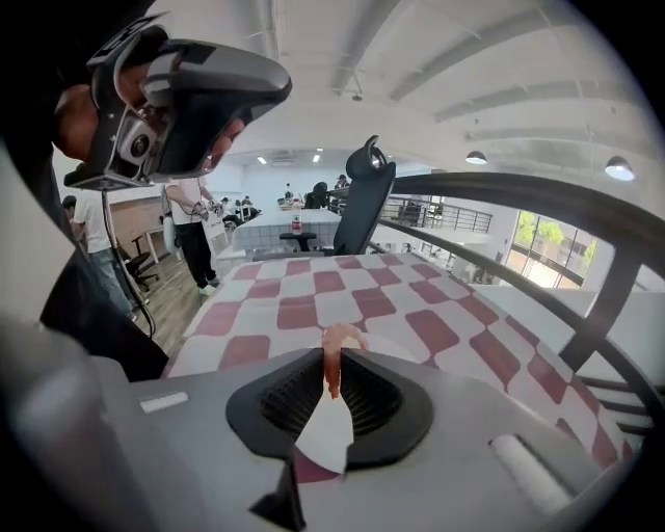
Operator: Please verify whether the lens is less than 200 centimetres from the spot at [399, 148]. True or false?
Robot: false
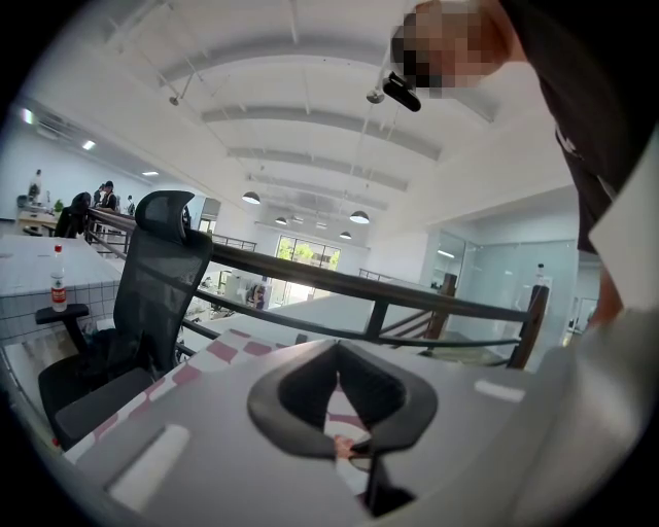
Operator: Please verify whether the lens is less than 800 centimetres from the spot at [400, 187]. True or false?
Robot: true
